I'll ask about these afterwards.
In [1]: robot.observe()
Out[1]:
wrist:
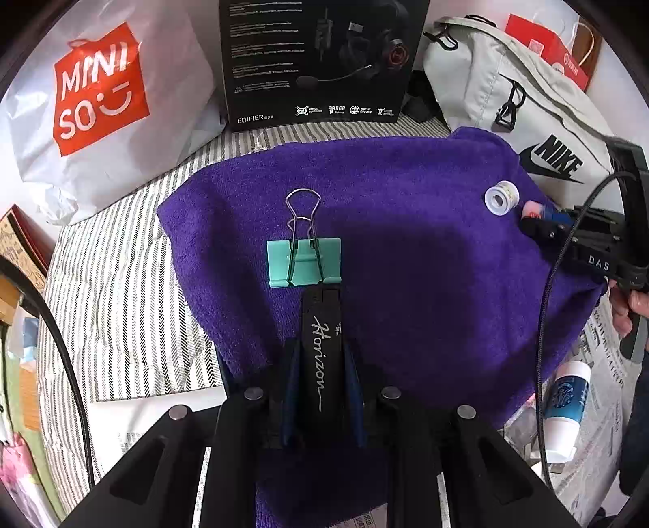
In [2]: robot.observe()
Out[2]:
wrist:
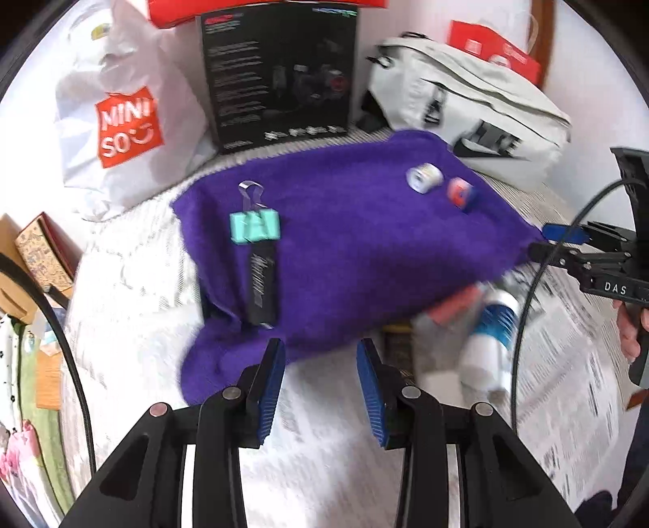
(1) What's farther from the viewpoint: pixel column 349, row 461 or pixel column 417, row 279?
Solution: Pixel column 417, row 279.
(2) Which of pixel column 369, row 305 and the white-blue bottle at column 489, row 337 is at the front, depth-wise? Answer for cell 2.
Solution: The white-blue bottle at column 489, row 337.
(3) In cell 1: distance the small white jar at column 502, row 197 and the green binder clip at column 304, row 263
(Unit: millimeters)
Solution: 195 mm.
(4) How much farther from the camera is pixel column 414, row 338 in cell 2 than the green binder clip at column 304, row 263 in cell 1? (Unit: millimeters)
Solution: 43 mm.
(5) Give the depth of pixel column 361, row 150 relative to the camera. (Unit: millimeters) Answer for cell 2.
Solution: 279 mm.
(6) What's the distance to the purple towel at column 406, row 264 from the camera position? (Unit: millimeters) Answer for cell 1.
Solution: 158 mm.
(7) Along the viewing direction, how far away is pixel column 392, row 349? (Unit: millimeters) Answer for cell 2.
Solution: 169 mm.
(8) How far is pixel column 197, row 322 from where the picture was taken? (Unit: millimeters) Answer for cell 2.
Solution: 185 mm.
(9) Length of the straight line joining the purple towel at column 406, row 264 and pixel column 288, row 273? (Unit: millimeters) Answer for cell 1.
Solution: 78 mm.
